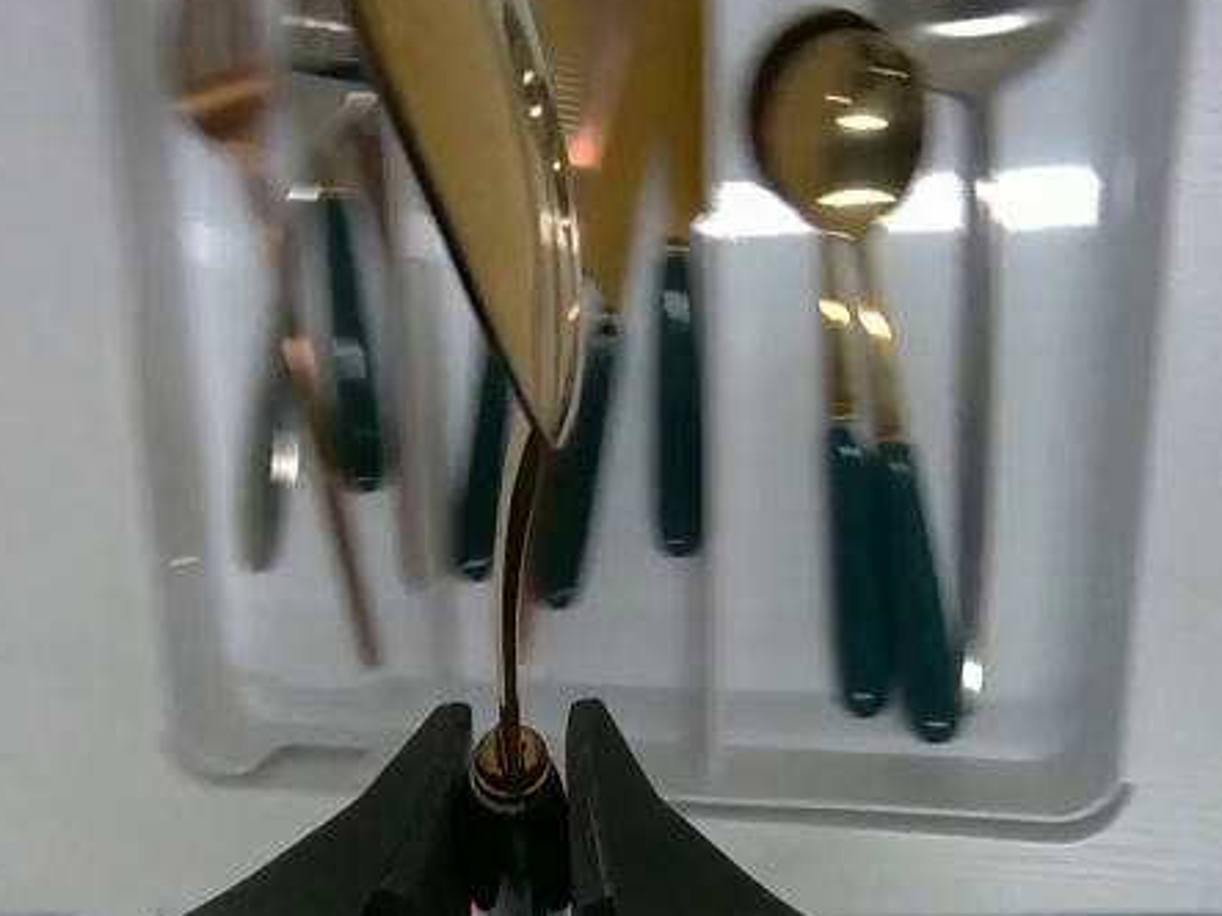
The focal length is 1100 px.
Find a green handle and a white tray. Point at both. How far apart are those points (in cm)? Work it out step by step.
Green handle: at (928, 660), depth ~ 29.4 cm
White tray: at (702, 652), depth ~ 31.9 cm
Gap in the image plane ~ 5.8 cm
Depth gap = 31.9 - 29.4 = 2.5 cm
Total distance = sqrt(gap in the image plane**2 + depth gap**2) = sqrt(5.8**2 + 2.5**2) = 6.3 cm
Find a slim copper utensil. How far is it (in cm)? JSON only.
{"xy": [216, 73], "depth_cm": 29.5}
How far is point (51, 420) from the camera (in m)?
0.350
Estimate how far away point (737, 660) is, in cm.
31.7
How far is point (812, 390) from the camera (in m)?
0.294
